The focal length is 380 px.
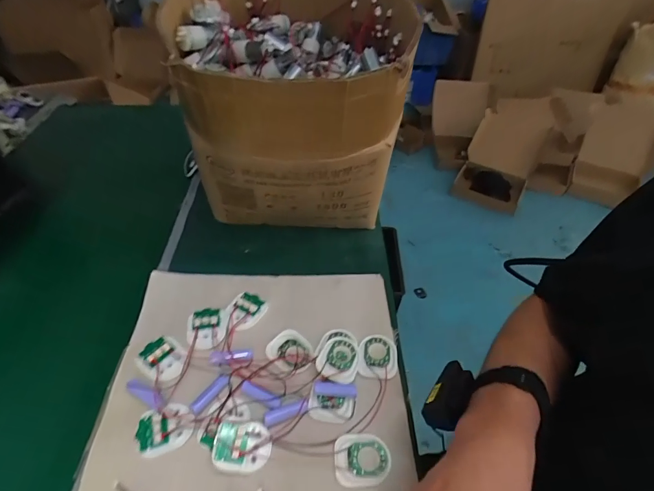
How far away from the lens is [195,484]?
14.77 inches

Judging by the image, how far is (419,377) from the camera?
151.4 cm

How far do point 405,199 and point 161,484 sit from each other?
162.6 centimetres

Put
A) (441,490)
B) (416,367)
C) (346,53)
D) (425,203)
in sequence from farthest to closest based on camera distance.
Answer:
1. (425,203)
2. (416,367)
3. (346,53)
4. (441,490)

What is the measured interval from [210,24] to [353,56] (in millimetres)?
212

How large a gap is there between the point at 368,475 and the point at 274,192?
360 mm

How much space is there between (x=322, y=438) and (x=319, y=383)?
0.185 ft

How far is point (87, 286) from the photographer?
0.787 m

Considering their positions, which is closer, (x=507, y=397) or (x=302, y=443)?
(x=507, y=397)

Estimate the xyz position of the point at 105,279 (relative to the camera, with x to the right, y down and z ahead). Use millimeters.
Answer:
(-473, 72, 808)

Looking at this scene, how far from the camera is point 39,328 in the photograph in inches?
29.32

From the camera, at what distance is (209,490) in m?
0.371

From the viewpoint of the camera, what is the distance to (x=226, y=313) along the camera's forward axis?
519mm

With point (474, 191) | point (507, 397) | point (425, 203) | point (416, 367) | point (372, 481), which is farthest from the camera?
point (474, 191)

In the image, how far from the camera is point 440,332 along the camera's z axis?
157.0cm

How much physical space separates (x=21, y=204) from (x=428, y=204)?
5.233 feet

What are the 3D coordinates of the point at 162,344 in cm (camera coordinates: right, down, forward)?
(-20.3, 12.2, 46.9)

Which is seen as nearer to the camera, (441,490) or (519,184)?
(441,490)

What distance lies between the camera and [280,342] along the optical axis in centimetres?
48.7

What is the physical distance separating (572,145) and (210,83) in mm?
2559

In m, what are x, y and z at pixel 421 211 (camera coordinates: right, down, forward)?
(0.451, -0.162, 1.801)

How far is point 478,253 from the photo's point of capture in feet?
5.748

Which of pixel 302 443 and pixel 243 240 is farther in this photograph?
pixel 243 240
